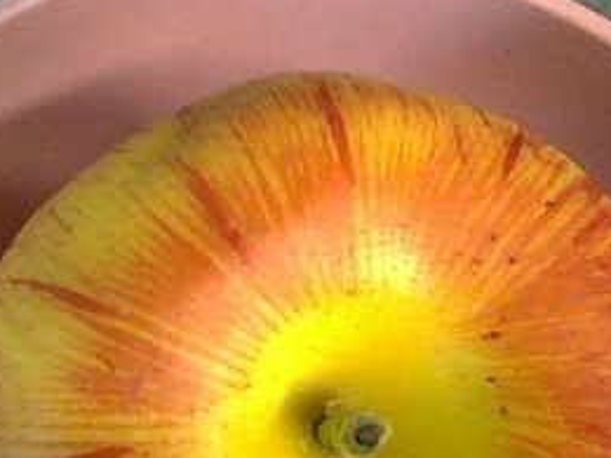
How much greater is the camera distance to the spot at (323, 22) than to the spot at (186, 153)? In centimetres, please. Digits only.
4.2
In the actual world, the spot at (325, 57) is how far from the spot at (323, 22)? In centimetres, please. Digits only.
0.5
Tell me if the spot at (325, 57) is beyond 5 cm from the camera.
Yes
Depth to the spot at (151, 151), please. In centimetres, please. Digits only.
7.6
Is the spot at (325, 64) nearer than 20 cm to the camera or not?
Yes
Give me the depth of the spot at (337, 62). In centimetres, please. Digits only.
12.1
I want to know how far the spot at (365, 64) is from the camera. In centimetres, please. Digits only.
12.2
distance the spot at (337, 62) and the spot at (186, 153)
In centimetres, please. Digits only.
5.0
